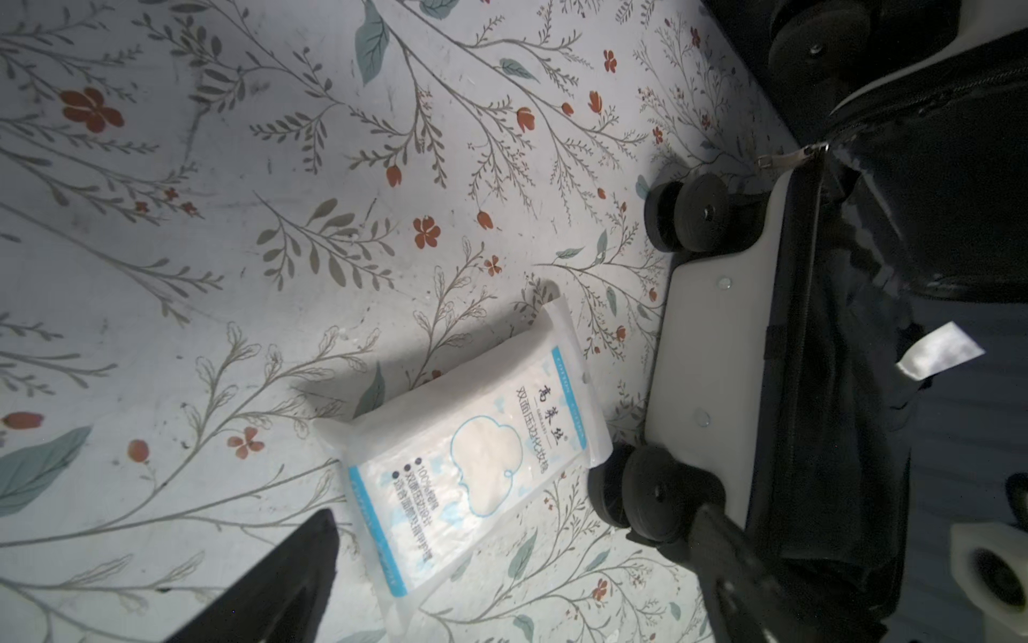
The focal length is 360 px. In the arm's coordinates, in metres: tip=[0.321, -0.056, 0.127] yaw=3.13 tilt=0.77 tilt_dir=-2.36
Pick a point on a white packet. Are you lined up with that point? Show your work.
White packet: pixel (451, 456)
Where the gripper would land, going straight down: (407, 451)
Gap right in the picture: about 0.021 m
Gap up in the picture: about -0.005 m
Picture right, in the arm's axes = (cos(yaw), sin(yaw)) = (cos(3.13), sin(3.13)) = (-1.000, 0.012)
Picture up, in the arm's axes = (-sin(yaw), cos(yaw)) = (-0.012, -1.000)
Move = gap right * picture right + gap up * picture up = 0.021 * (-1.000, 0.012) + (-0.005) * (-0.012, -1.000) = (-0.021, 0.005) m
New position = tip + move = (0.321, -0.056) + (-0.021, 0.005) = (0.300, -0.051) m
Distance to move = sqrt((-0.021)^2 + 0.005^2) = 0.022 m
Lined up (within 0.02 m)? 0.022 >= 0.02, so no
